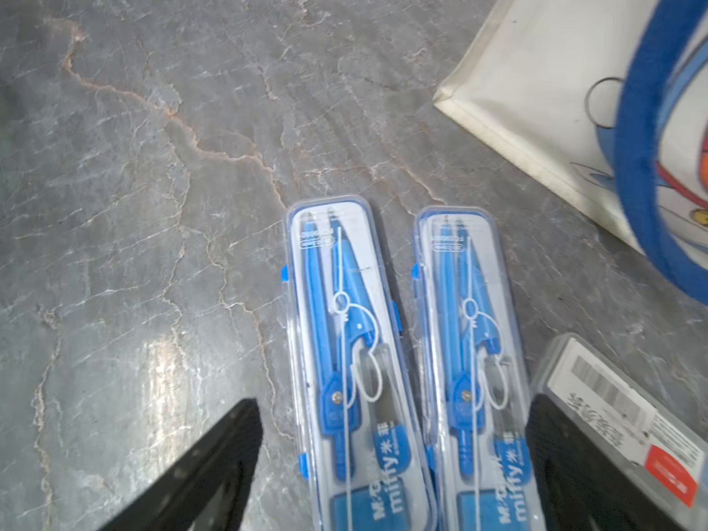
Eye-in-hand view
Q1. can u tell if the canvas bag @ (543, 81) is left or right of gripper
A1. That's right.

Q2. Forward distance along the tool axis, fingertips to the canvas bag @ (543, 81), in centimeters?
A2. Estimated 13.4 centimeters.

